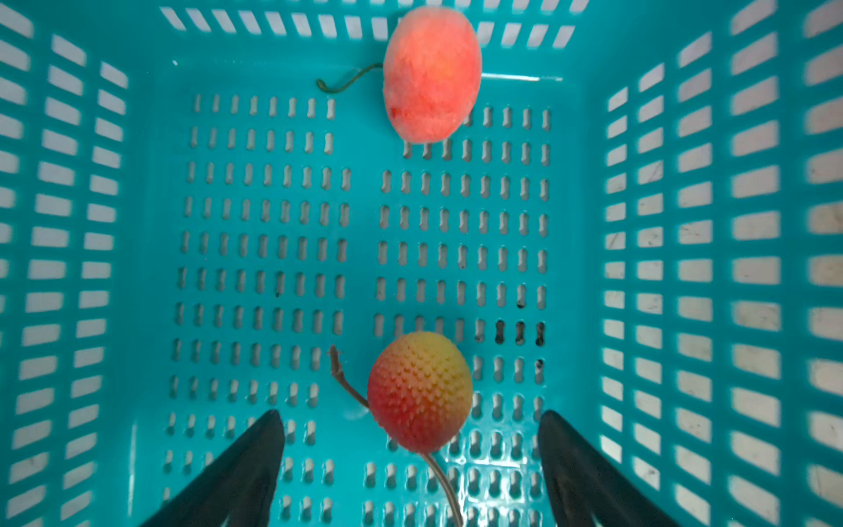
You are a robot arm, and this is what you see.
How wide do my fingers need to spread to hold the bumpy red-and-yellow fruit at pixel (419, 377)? About 1.4 inches
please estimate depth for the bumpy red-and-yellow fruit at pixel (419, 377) About 3.9 inches
